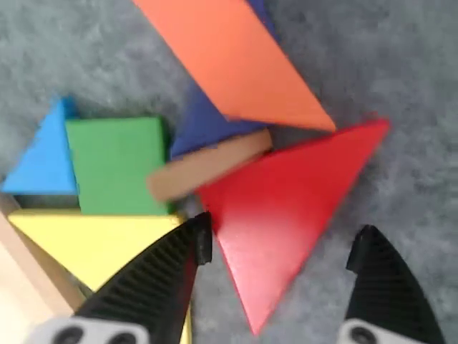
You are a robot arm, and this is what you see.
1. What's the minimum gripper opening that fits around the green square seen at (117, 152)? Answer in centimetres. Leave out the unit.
3.5
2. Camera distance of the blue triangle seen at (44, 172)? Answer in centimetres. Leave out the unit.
12.3
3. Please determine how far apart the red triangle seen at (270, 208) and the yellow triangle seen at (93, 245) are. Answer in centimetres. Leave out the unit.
7.2
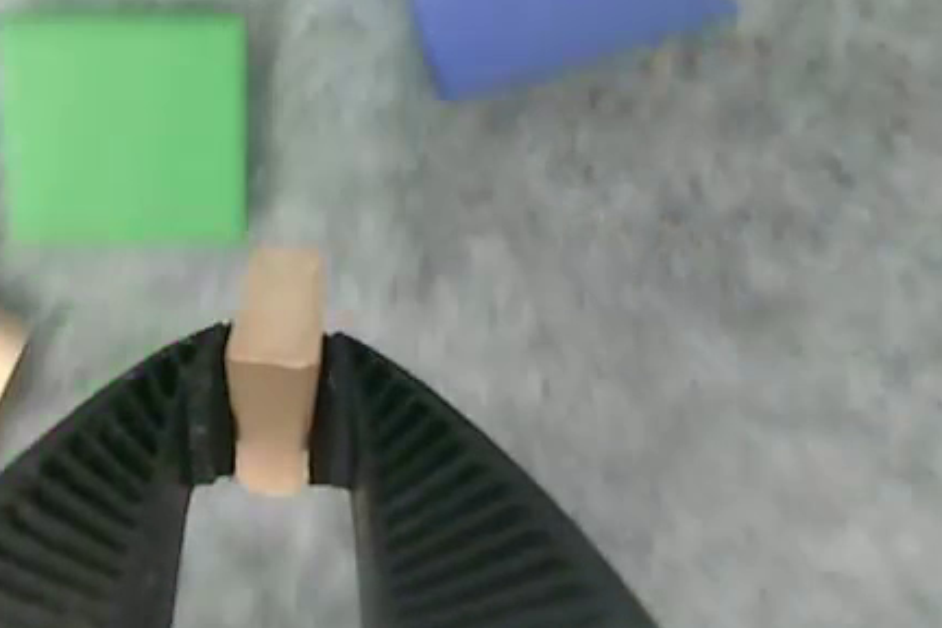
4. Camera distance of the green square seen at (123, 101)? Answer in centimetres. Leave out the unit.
14.7
